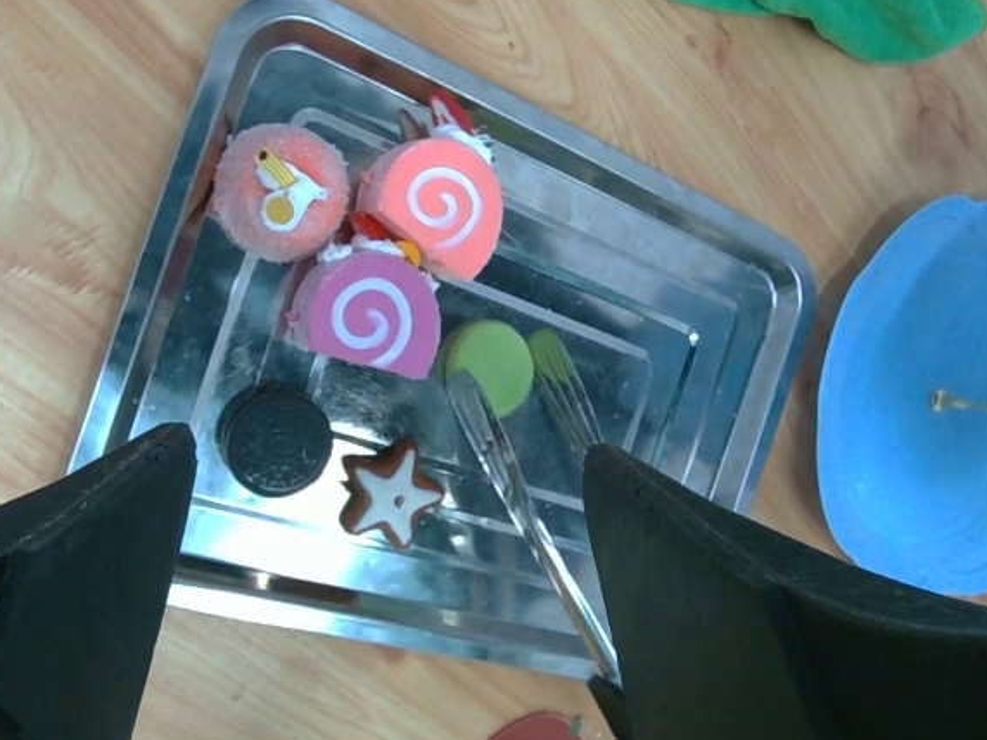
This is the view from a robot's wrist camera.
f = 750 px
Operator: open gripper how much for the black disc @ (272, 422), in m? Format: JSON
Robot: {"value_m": 0.048}
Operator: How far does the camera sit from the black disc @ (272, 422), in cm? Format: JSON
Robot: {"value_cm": 31.4}
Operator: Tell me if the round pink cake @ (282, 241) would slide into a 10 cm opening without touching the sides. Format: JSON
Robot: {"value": true}
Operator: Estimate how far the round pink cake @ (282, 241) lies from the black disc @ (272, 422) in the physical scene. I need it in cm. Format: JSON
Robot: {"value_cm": 7.6}
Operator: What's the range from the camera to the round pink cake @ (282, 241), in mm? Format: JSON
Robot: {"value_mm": 292}
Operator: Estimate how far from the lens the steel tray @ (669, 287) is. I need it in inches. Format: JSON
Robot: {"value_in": 15.5}
